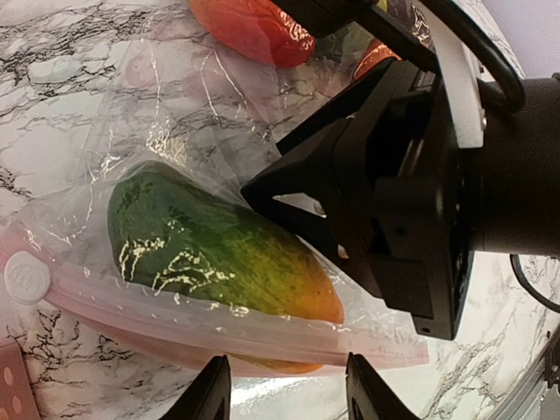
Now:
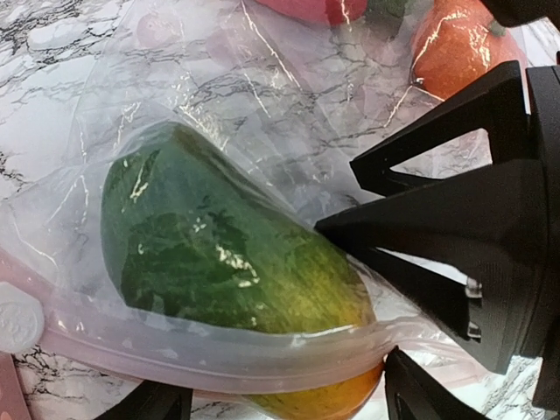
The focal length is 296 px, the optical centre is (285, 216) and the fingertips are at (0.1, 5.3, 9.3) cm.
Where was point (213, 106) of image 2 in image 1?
[189, 137]
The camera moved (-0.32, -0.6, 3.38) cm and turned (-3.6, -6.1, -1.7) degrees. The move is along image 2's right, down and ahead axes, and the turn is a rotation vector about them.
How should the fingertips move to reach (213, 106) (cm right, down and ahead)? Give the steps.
In image 1: (189, 137)
Lens distortion: too large to triangulate
Depth ~ 12.5 cm
Right of the camera ~ -3.2 cm
Down from the camera ~ -5.0 cm
Offset = (right, down, depth) - fingertips = (-3.2, -5.0, 12.5) - (0.1, 5.3, 9.3) = (-3.3, -10.3, 3.2) cm
Between the fingers? no
